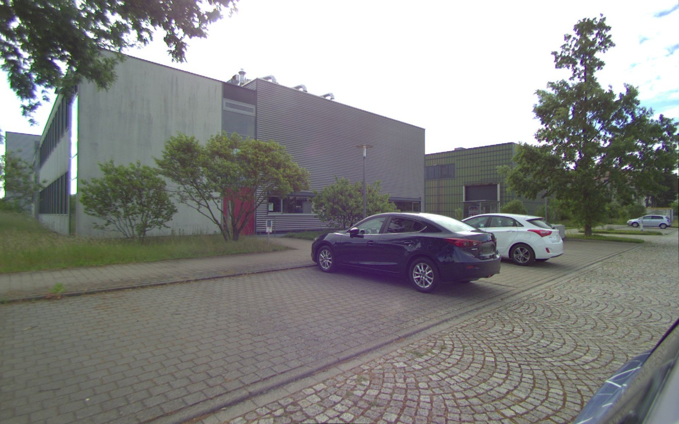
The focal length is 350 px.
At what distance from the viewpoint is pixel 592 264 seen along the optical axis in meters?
10.6

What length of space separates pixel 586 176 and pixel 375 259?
18525 millimetres

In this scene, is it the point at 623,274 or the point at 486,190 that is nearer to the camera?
the point at 623,274

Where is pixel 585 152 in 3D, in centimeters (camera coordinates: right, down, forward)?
(1445, -311, 2025)

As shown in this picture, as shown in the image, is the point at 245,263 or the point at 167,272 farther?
the point at 245,263

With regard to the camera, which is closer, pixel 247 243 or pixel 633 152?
pixel 247 243

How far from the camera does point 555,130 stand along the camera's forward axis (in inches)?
888

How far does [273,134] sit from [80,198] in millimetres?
10463

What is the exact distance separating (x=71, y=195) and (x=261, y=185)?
37.4 feet

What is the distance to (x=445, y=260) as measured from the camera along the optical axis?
20.2 feet

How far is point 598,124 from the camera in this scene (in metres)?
21.4

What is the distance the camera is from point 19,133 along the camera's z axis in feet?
163

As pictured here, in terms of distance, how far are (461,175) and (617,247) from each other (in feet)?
113

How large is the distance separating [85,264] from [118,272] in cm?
161

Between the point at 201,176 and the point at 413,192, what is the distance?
21.8m

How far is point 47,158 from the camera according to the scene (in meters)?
25.4

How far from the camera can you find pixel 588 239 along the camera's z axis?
20876mm

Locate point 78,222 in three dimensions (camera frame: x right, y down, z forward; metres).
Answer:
(-10.31, 0.54, 14.12)

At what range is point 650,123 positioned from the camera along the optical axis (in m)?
19.1

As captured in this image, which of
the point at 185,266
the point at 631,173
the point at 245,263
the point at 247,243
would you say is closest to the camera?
the point at 185,266

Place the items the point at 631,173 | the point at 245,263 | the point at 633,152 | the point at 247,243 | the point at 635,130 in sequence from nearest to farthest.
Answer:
the point at 245,263, the point at 247,243, the point at 633,152, the point at 635,130, the point at 631,173

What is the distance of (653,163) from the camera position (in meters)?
20.8

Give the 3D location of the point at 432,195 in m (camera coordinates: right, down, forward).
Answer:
(14.80, -1.73, 53.18)
